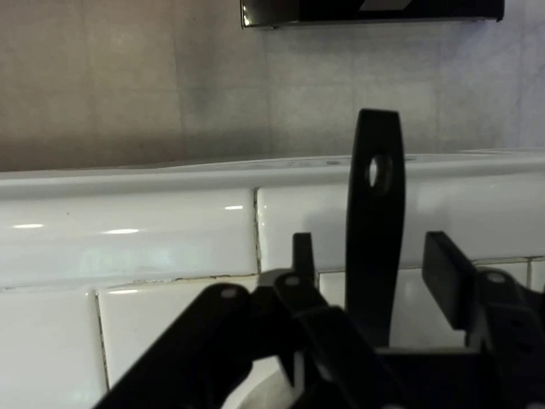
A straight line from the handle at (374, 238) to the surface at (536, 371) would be 8.0 cm long.
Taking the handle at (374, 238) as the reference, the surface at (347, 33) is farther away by 92.5 cm.
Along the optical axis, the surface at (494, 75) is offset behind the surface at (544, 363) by 100.4 cm.
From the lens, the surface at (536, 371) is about 7.6 cm away.
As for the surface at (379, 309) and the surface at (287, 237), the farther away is the surface at (287, 237).
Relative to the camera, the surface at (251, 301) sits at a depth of 12.2 cm.
